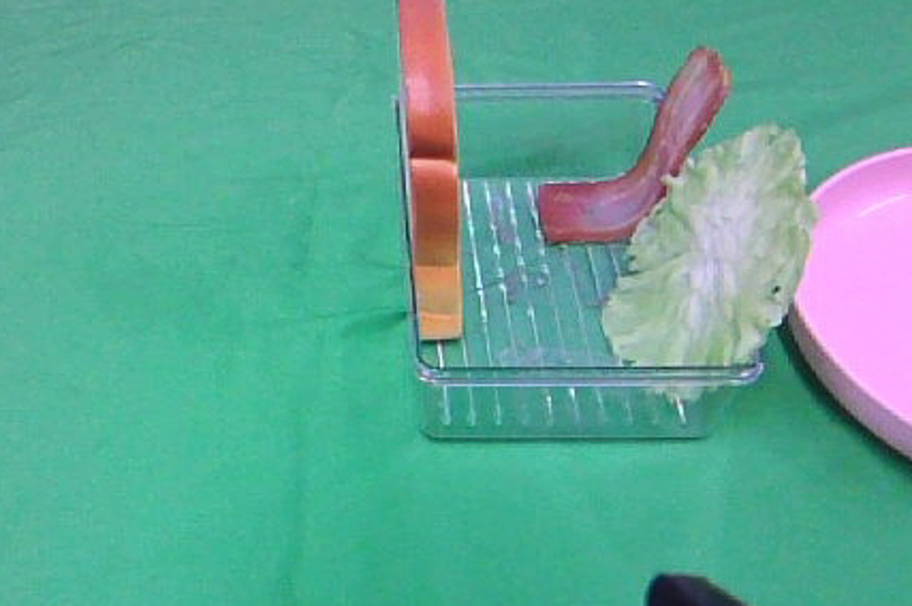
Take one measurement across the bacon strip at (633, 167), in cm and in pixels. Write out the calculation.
Physical size ≈ 10.5 cm
Endpoints: (552, 241), (729, 81)
Apparent size = √((729 − 552)² + (241 − 81)²) = 239 px
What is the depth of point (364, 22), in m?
0.656
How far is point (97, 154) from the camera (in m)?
0.573
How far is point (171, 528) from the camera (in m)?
0.417
